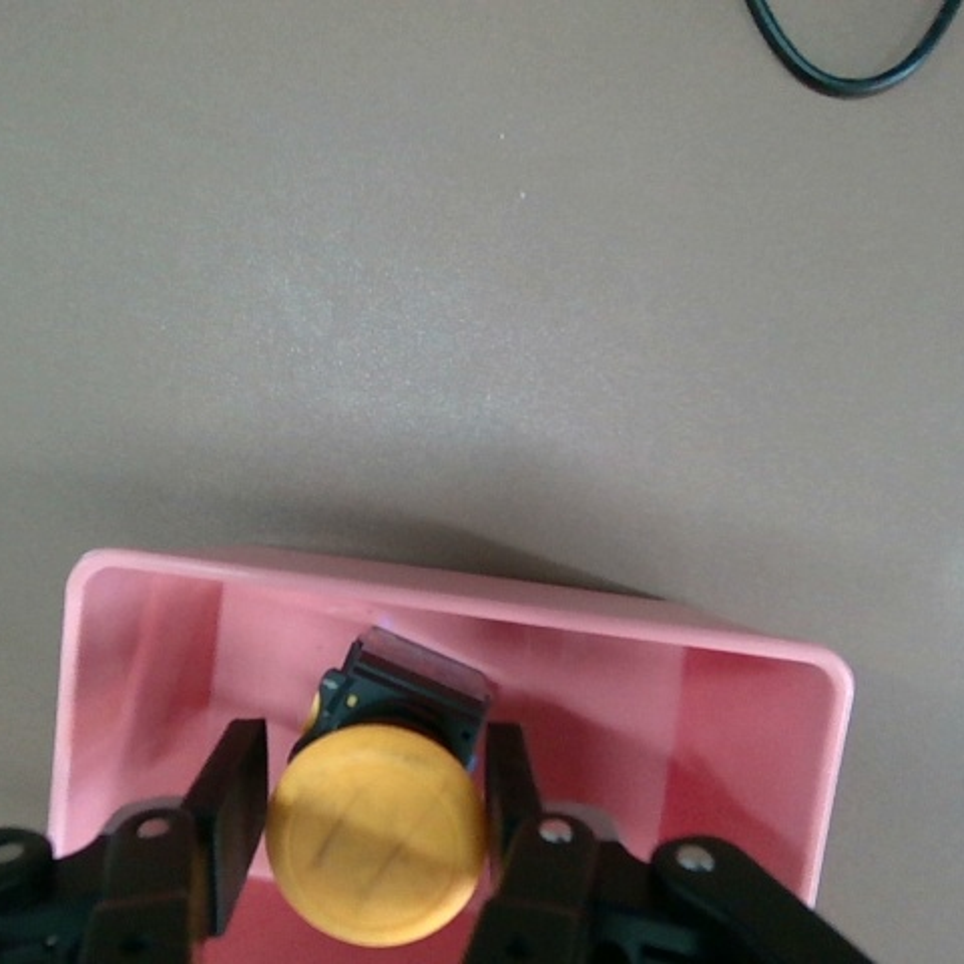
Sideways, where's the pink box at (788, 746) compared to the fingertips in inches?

3.3 inches right.

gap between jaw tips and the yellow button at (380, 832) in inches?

1.3 inches.

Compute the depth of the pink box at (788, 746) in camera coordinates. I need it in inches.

6.1 inches.

